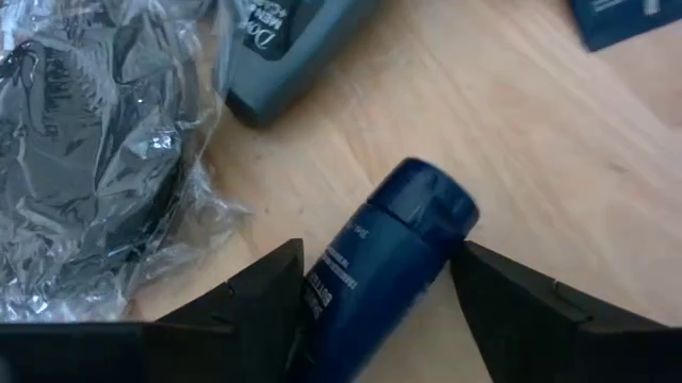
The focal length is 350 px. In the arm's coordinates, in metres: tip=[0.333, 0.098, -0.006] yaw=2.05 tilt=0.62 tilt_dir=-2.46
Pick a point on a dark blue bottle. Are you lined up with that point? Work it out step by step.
Dark blue bottle: pixel (389, 255)
Where the gripper would land if lowered vertically: (375, 253)
Error right in the image ≈ 0.004 m
Error up in the image ≈ -0.002 m
Image right, in the arm's axes = (cos(yaw), sin(yaw)) = (cos(2.05), sin(2.05)) = (-0.461, 0.887)
Image up, in the arm's axes = (-sin(yaw), cos(yaw)) = (-0.887, -0.461)
Move = error right × image right + error up × image up = 0.004 × (-0.461, 0.887) + (-0.002) × (-0.887, -0.461) = (0.000, 0.004) m
Target = tip + move = (0.333, 0.098) + (0.000, 0.004) = (0.333, 0.102) m
Length of the move = √(0.000² + 0.004²) = 0.004 m
Lined up (within 0.02 m)? 0.004 < 0.02, so yes
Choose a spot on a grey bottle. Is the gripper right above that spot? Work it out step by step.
Grey bottle: pixel (289, 44)
Where the gripper would land if lowered vertically: (375, 253)
Error right in the image ≈ -0.025 m
Error up in the image ≈ 0.066 m
Image right, in the arm's axes = (cos(yaw), sin(yaw)) = (cos(2.05), sin(2.05)) = (-0.461, 0.887)
Image up, in the arm's axes = (-sin(yaw), cos(yaw)) = (-0.887, -0.461)
Move = error right × image right + error up × image up = -0.025 × (-0.461, 0.887) + 0.066 × (-0.887, -0.461) = (-0.047, -0.053) m
Target = tip + move = (0.333, 0.098) + (-0.047, -0.053) = (0.286, 0.045) m
Length of the move = √((-0.047)² + (-0.053)²) = 0.071 m
Lined up (within 0.02 m)? 0.071 ≥ 0.02, so no
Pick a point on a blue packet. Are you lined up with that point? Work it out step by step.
Blue packet: pixel (629, 16)
Where the gripper would land if lowered vertically: (375, 253)
Error right in the image ≈ 0.085 m
Error up in the image ≈ 0.075 m
Image right, in the arm's axes = (cos(yaw), sin(yaw)) = (cos(2.05), sin(2.05)) = (-0.461, 0.887)
Image up, in the arm's axes = (-sin(yaw), cos(yaw)) = (-0.887, -0.461)
Move = error right × image right + error up × image up = 0.085 × (-0.461, 0.887) + 0.075 × (-0.887, -0.461) = (-0.106, 0.041) m
Target = tip + move = (0.333, 0.098) + (-0.106, 0.041) = (0.227, 0.139) m
Length of the move = √((-0.106)² + 0.041²) = 0.114 m
Lined up (within 0.02 m)? 0.114 ≥ 0.02, so no
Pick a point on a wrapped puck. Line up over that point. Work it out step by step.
Wrapped puck: pixel (86, 139)
Where the gripper would land if lowered vertically: (375, 253)
Error right in the image ≈ -0.088 m
Error up in the image ≈ 0.034 m
Image right, in the arm's axes = (cos(yaw), sin(yaw)) = (cos(2.05), sin(2.05)) = (-0.461, 0.887)
Image up, in the arm's axes = (-sin(yaw), cos(yaw)) = (-0.887, -0.461)
Move = error right × image right + error up × image up = -0.088 × (-0.461, 0.887) + 0.034 × (-0.887, -0.461) = (0.010, -0.094) m
Target = tip + move = (0.333, 0.098) + (0.010, -0.094) = (0.343, 0.004) m
Length of the move = √(0.010² + (-0.094)²) = 0.095 m
Lined up before moving (within 0.02 m)? 0.095 ≥ 0.02, so no
